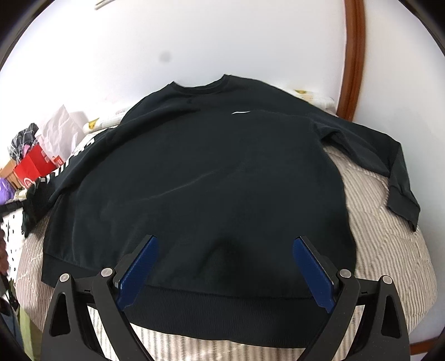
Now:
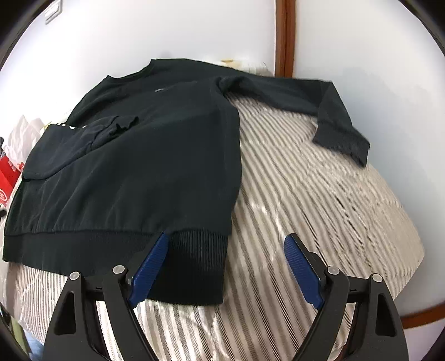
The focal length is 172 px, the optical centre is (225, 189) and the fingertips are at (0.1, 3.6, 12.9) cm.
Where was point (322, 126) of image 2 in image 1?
[392, 190]
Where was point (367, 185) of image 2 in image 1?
[414, 247]
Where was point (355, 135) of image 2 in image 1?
[413, 201]
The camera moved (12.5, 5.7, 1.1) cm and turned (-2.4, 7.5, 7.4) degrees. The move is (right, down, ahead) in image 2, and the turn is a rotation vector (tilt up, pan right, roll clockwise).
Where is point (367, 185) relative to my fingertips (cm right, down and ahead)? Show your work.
In image 1: (414, 247)
Lens distortion: too large to triangulate
Depth ≈ 17.6 cm
Right of the camera ≈ 19.6 cm
Down from the camera ≈ -0.5 cm
Offset = (right, down, depth) - fingertips = (19.6, -0.5, 17.6) - (0.1, 3.6, 12.9) = (19.5, -4.1, 4.7) cm
Is that point where the fingertips would close? no
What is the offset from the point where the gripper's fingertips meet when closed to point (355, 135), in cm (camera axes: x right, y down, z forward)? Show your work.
In image 1: (413, 201)
Lens distortion: too large to triangulate
Depth ≈ 20.7 cm
Right of the camera ≈ 21.0 cm
Down from the camera ≈ -8.7 cm
Offset = (right, down, depth) - fingertips = (21.0, -8.7, 20.7) - (0.1, 3.6, 12.9) = (20.9, -12.3, 7.8) cm
Is that point where the fingertips would close? no
